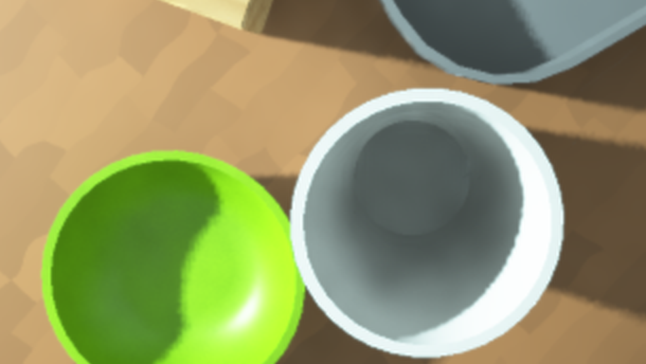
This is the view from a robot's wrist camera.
Looking at this photo, what's the depth of the bowl located at (172,278)? In centimetres, please.
31.5
Distance of the bowl located at (172,278) relative to the cup located at (426,223)? In centimetres, please.
9.3
What's the depth of the cup located at (426,223) in this frame? In centimetres, please.
30.6
I want to know how far the spot at pixel (369,32) is from the camera. In centimetres, please.
30.3
Distance of the spot at pixel (367,11) from the lens? In centimetres, please.
30.2
Can you see whether the spot at pixel (184,60) or the spot at pixel (353,242) is farther from the camera?
spot at pixel (184,60)
Give me the depth of the spot at pixel (314,36). In centimetres, please.
30.5
